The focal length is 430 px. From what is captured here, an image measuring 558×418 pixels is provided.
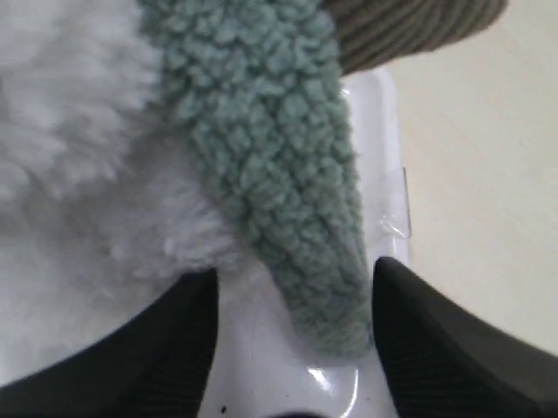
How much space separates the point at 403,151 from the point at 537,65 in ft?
0.297

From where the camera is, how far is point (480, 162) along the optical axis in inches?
8.13

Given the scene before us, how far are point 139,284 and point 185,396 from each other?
0.035 metres

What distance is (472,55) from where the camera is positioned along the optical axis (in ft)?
0.774

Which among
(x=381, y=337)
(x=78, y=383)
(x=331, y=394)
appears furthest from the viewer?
(x=331, y=394)

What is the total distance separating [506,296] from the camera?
0.584 ft

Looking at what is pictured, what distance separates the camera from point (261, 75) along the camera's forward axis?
0.239 feet

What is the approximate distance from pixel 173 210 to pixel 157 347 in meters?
0.032

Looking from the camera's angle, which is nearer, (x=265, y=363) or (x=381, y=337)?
(x=381, y=337)

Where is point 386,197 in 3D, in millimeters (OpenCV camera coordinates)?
(51, 3, 203)

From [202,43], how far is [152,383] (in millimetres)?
55

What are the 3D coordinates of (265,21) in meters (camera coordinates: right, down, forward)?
(-0.002, -0.027, 0.069)

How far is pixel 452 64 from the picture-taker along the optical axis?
234 mm

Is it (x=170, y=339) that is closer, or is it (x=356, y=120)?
(x=170, y=339)

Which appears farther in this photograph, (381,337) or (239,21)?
(381,337)

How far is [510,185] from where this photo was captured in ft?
0.655

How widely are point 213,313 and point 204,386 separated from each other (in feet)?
0.056

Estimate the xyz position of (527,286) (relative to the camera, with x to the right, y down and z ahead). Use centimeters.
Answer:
(10.3, 3.9, 17.9)

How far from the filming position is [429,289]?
0.096 meters

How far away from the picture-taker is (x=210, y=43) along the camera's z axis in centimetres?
7.0

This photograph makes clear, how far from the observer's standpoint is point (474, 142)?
0.695 feet

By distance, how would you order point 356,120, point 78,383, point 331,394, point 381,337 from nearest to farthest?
point 78,383 → point 381,337 → point 331,394 → point 356,120

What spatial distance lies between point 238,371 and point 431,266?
0.092 metres
